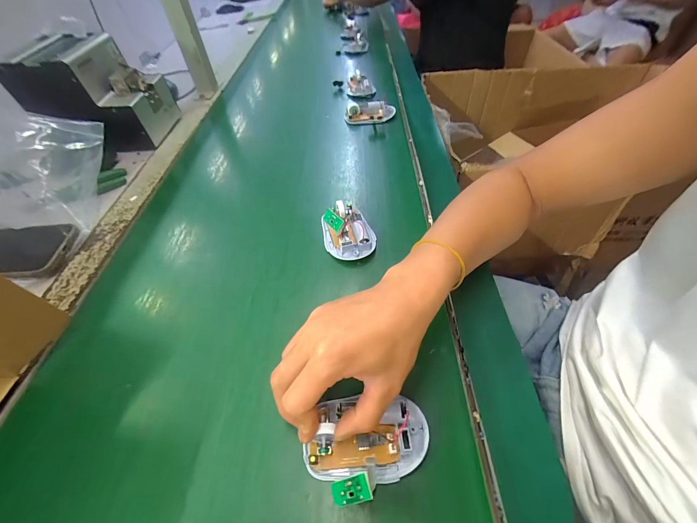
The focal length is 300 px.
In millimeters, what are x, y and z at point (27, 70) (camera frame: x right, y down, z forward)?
(-482, -287, 454)

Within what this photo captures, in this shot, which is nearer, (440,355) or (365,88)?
(440,355)

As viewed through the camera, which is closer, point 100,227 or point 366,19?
point 100,227

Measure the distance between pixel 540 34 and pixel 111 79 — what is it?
90.31 inches

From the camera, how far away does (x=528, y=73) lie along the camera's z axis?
2.584 ft

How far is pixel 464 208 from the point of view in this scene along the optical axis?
30.6cm

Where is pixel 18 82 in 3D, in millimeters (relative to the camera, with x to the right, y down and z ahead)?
(-511, -277, 468)

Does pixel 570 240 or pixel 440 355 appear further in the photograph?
pixel 570 240

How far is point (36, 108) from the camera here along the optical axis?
1.642 ft

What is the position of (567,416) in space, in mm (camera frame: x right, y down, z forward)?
(238, 168, 325)

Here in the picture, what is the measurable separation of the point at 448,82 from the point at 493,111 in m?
0.169

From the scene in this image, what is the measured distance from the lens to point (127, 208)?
1.449 ft

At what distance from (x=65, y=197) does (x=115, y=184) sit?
65 millimetres

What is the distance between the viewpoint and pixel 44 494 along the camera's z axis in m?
0.335

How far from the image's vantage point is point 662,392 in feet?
0.921

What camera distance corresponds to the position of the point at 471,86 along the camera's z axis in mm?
771

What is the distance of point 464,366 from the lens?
0.900 ft

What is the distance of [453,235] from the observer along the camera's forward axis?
291 millimetres

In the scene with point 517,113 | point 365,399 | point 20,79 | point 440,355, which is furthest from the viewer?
point 517,113

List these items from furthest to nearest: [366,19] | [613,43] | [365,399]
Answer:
[613,43] > [366,19] > [365,399]

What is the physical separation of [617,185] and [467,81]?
2.113 feet

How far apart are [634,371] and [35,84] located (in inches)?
35.21

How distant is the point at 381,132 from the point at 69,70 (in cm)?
49.0
